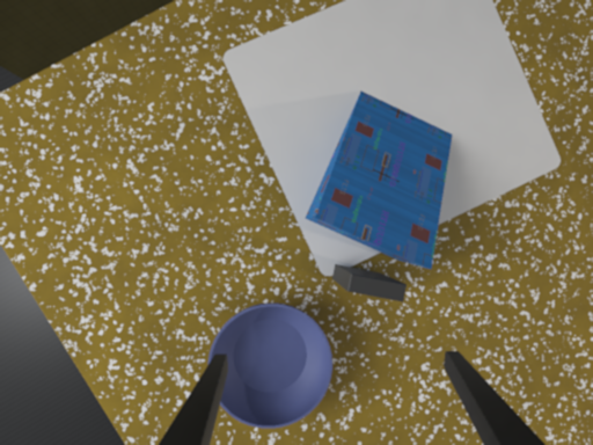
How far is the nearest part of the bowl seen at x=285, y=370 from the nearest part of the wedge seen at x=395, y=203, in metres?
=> 0.09
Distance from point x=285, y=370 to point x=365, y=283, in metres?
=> 0.15
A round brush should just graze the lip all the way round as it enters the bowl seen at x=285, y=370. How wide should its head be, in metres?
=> 0.13
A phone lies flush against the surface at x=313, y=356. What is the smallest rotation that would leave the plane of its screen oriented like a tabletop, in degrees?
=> 36
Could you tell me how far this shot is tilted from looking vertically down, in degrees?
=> 5
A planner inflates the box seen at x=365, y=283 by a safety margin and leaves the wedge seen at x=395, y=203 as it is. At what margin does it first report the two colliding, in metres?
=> 0.02
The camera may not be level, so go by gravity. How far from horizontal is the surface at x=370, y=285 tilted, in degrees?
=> 0
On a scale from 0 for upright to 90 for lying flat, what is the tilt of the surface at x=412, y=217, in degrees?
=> 61
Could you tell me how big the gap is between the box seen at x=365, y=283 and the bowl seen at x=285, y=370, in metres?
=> 0.05
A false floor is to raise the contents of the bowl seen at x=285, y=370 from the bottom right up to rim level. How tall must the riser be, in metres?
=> 0.03
